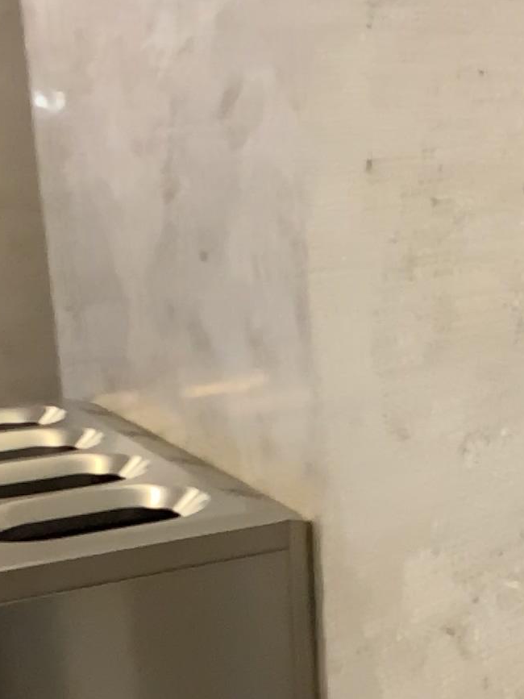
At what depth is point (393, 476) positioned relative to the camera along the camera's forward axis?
1250 mm

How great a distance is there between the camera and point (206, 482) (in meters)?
2.27

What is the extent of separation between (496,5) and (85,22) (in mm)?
1693

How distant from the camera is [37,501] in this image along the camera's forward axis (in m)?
2.02

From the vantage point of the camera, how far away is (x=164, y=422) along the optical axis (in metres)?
2.42

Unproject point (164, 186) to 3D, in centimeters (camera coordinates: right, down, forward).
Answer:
(-17, -28, 228)

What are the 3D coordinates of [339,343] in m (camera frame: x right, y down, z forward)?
(0.08, -0.01, 1.32)

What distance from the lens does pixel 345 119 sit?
4.12ft

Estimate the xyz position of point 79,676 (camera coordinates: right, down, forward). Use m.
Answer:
(-0.26, 0.45, 1.76)

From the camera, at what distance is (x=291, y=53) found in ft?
4.71

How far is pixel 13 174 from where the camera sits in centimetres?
480

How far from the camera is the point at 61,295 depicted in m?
2.98

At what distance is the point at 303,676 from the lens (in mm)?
1920
